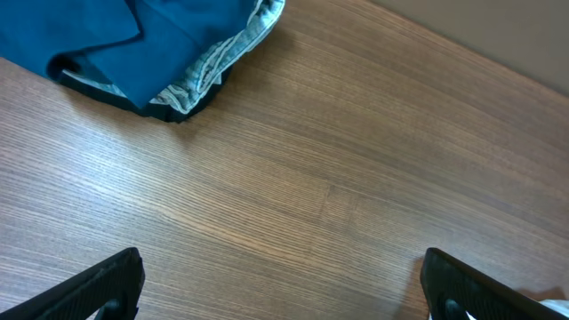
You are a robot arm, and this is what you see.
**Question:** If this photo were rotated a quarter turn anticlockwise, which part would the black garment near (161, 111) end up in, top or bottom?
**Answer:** bottom

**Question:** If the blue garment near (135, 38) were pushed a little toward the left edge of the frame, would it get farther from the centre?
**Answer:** yes

